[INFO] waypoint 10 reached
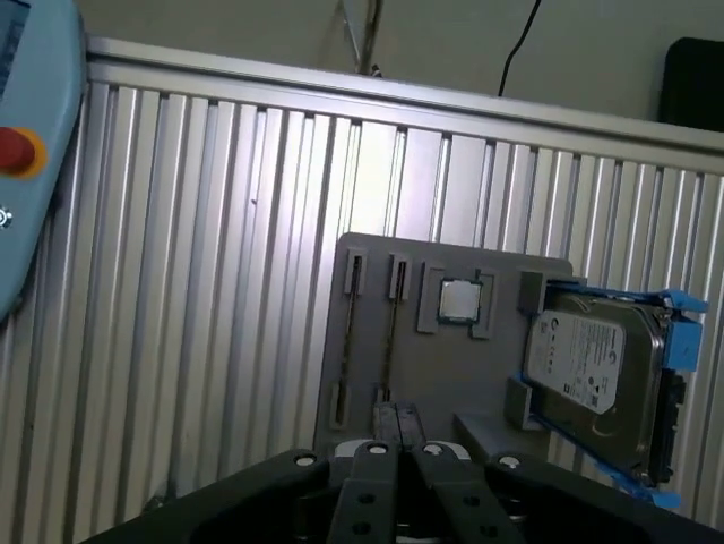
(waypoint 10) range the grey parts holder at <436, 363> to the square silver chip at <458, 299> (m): 0.06
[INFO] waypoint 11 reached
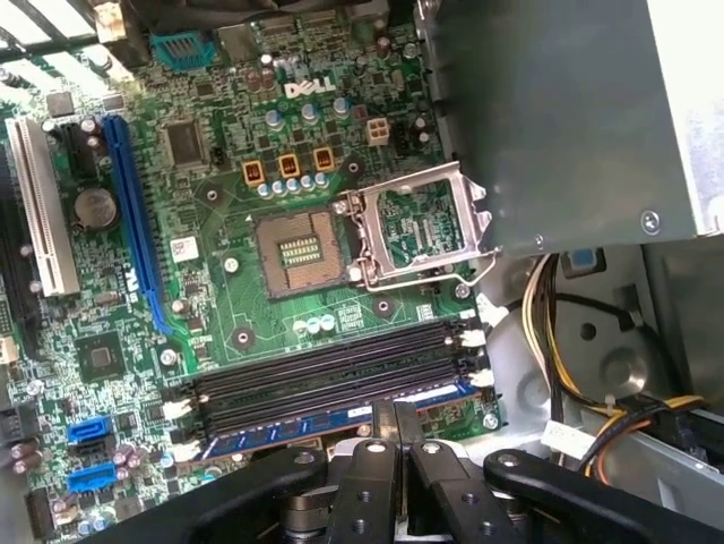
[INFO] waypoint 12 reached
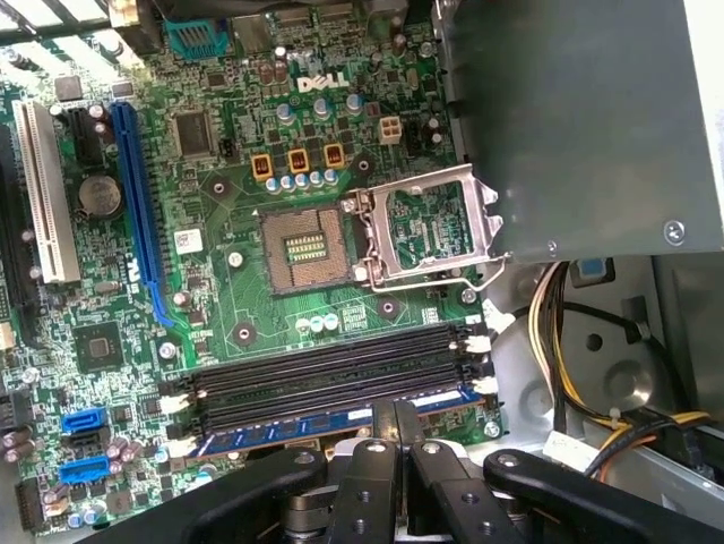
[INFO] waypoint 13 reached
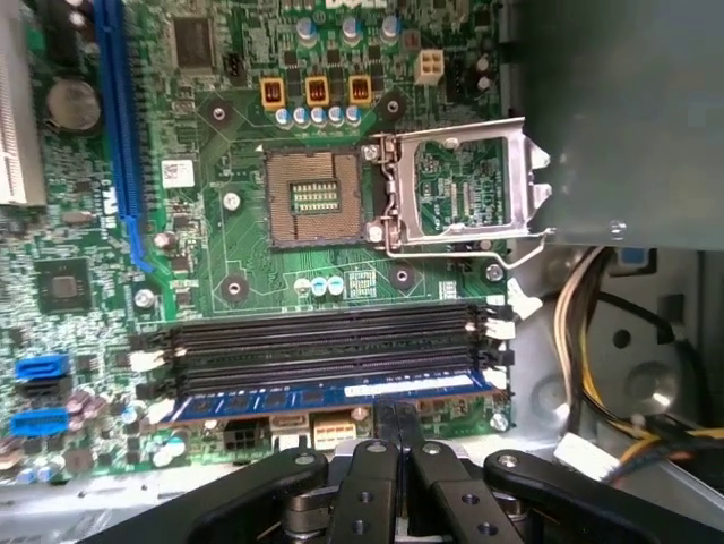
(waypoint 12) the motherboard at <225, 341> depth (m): 0.23
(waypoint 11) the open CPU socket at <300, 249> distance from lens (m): 0.23
